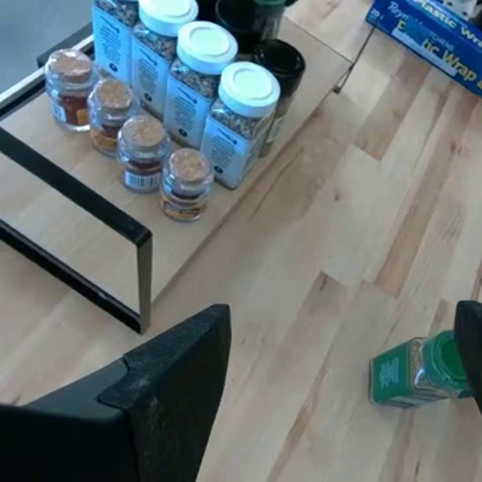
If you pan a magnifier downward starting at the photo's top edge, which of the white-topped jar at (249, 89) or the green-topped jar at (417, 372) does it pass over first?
the white-topped jar

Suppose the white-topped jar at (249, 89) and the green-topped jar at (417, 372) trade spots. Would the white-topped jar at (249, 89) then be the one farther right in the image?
yes

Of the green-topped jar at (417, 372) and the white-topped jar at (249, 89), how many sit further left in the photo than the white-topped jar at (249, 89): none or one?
none

